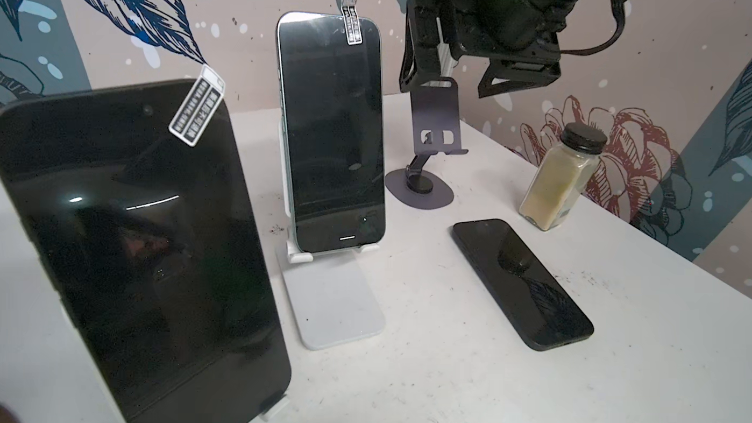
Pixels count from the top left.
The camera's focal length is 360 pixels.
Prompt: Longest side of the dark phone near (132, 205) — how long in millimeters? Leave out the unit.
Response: 145

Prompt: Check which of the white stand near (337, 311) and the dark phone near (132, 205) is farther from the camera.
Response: white stand

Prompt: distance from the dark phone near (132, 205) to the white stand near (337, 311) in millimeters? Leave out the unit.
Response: 178

